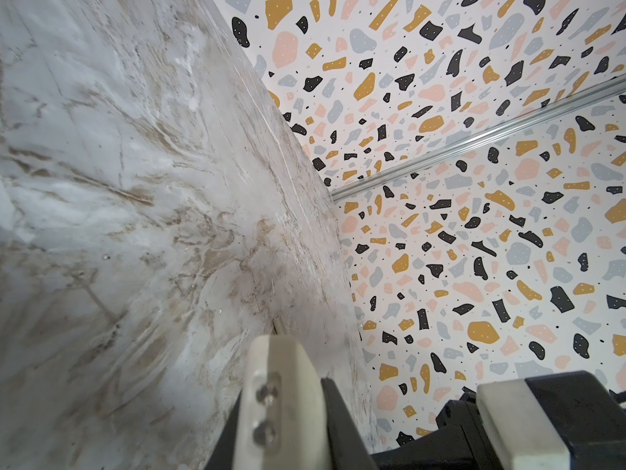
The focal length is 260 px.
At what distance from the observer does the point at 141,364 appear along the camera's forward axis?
0.473ft

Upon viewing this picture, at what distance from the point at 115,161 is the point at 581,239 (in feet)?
3.183

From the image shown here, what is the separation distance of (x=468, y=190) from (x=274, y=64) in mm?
643

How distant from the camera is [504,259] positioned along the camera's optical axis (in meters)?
0.760

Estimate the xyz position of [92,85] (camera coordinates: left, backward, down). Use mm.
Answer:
(147, -164, -93)

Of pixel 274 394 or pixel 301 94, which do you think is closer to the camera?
pixel 274 394

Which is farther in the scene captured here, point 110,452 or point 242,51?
point 242,51

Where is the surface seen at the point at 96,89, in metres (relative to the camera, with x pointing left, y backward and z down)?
(0.146, -0.167, -0.091)

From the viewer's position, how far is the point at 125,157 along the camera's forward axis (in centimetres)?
17.3

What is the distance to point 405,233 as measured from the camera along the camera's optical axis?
857 mm

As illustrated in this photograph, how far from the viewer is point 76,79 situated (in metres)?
0.155

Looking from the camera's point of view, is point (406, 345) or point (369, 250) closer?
point (406, 345)

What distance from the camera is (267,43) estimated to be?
0.513 metres

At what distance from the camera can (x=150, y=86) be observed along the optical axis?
21.7 centimetres

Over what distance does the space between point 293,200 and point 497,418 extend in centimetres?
42.0

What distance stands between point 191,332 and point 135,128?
5.91 inches

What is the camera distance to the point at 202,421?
173mm

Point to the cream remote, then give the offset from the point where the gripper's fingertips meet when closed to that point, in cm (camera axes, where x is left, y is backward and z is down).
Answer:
(281, 391), offset (-0.3, 3.0, -2.0)
